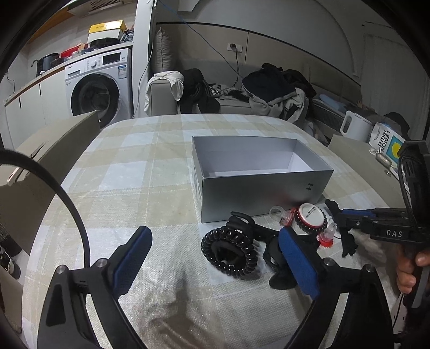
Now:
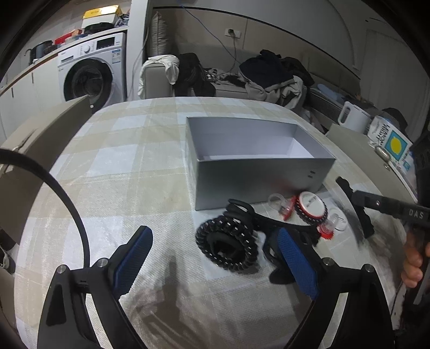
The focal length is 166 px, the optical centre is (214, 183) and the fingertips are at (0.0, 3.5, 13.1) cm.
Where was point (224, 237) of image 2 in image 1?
[226, 245]
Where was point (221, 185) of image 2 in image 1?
[224, 199]
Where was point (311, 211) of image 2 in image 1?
[310, 221]
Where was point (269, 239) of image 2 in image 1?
[269, 248]
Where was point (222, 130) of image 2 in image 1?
[226, 148]
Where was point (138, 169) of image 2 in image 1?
[147, 185]
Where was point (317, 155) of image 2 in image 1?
[316, 168]
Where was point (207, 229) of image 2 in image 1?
[211, 238]
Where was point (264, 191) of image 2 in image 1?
[265, 204]
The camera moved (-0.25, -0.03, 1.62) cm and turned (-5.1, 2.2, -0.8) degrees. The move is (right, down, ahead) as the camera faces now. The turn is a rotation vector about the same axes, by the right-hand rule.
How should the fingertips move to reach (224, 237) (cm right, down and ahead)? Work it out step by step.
In image 1: (226, 245)
Lens distortion: small
With the camera's turn undone = (226, 245) rotated by (5.1, -2.2, 0.8) degrees = (219, 229)
Disparity in y = 229 - 237 = -8 px, too small to triangulate
Estimated depth ~ 10.9 cm
Right of the camera ~ 0.7 cm
Down from the camera ~ 3.7 cm
Offset = (right, down, depth) - fingertips = (0.7, 3.7, 10.9) - (0.0, 3.5, 13.1) = (0.7, 0.2, -2.2) cm
Between the fingers? yes
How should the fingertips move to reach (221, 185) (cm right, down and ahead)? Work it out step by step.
In image 1: (224, 199)
Lens distortion: small
With the camera's turn undone = (224, 199) rotated by (5.1, -2.2, 0.8) degrees = (217, 184)
Disparity in x = 217 - 221 = -4 px, too small to triangulate
Estimated depth ~ 15.2 cm
Right of the camera = (x - centre x) * depth / focal length = (221 - 214) * 15.2 / 166 = 0.6 cm
Down from the camera = (y - centre y) * depth / focal length = (185 - 183) * 15.2 / 166 = 0.2 cm
Offset = (right, down, depth) - fingertips = (0.6, 0.2, 15.2) - (0.0, 3.5, 13.1) = (0.6, -3.3, 2.1) cm
Between the fingers? no
